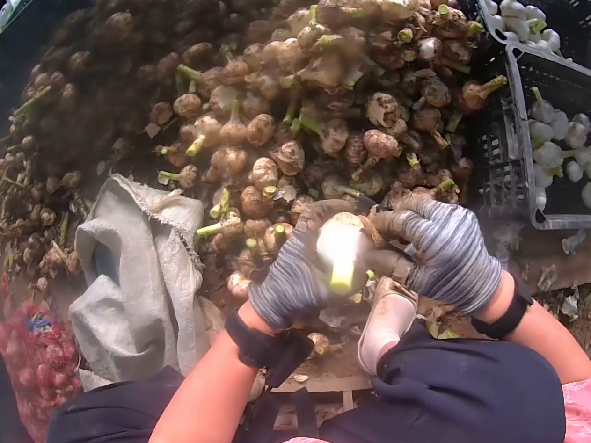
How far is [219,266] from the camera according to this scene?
53.7 centimetres

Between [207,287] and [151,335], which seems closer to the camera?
[151,335]

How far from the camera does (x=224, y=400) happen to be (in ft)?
0.789

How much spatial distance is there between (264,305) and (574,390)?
0.335 m

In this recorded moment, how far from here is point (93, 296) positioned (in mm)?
447

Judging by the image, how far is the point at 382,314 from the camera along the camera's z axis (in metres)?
0.465

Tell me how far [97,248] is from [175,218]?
225 millimetres

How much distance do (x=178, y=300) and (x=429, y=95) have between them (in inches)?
20.91

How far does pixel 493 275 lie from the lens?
0.669ft

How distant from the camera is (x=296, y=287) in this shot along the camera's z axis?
25.8 cm

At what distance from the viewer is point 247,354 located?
25.3 centimetres

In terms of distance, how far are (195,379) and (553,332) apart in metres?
0.356

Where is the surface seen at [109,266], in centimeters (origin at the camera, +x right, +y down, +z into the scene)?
(-39.8, 8.1, 51.1)

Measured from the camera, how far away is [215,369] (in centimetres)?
24.5

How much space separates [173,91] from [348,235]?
0.483 meters

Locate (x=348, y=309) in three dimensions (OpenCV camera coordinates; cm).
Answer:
(9.9, 16.8, 52.6)

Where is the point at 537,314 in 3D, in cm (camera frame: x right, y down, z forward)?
(22.0, 8.3, 18.5)

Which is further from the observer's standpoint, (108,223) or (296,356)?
(108,223)

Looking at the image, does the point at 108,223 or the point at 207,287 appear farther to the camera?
the point at 207,287

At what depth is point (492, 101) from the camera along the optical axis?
0.374m

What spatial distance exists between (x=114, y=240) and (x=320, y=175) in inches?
15.08
